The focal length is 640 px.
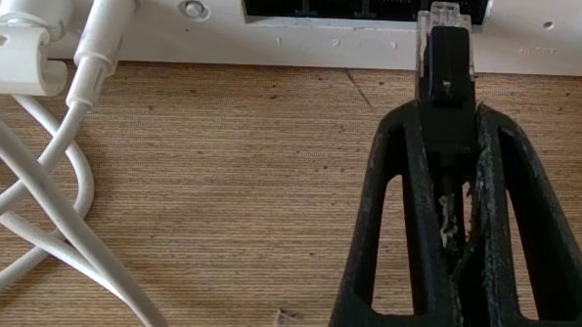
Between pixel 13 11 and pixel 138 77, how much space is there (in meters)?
0.03

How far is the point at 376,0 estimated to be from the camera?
14.8 centimetres

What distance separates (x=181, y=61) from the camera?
0.544ft

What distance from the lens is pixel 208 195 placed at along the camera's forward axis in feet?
0.48

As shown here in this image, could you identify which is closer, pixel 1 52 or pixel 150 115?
pixel 1 52

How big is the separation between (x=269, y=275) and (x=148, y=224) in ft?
0.10

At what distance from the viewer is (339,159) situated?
15.0 centimetres

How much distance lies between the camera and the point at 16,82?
13.8 cm

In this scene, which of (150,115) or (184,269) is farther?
(150,115)

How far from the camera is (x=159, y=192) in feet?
0.49

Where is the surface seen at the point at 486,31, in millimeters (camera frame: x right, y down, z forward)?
(47, -32, 147)

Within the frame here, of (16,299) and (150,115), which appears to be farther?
(150,115)

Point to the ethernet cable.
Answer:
[444, 61]

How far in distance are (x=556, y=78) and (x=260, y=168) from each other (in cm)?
8.0

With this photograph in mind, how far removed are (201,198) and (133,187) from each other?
1.6 centimetres

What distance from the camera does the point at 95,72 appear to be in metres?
0.14

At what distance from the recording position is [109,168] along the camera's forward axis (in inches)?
6.02

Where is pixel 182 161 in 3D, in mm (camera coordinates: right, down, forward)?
(-24, 0, 152)
